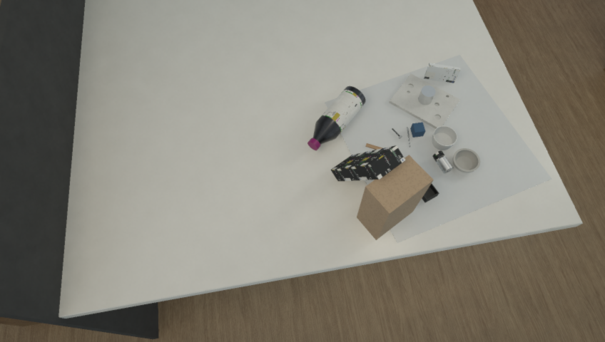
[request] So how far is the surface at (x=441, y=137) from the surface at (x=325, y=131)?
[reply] about 29.5 cm
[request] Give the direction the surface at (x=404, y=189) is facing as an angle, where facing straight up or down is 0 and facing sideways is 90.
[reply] about 0 degrees
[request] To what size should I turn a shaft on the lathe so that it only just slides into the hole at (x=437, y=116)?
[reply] about 1.6 cm
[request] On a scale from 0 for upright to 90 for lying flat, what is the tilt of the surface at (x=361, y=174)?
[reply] about 0 degrees
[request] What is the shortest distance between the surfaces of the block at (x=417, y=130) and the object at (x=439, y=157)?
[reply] about 6.1 cm
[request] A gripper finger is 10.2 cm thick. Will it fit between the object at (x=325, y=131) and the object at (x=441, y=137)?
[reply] yes
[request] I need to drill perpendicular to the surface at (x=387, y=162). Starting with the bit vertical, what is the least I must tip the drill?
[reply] about 28 degrees
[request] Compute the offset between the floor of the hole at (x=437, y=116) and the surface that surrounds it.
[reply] about 0.5 cm
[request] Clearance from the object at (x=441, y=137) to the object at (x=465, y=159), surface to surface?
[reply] about 1.6 cm
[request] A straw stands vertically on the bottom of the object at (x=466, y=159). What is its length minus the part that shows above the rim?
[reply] about 1.9 cm
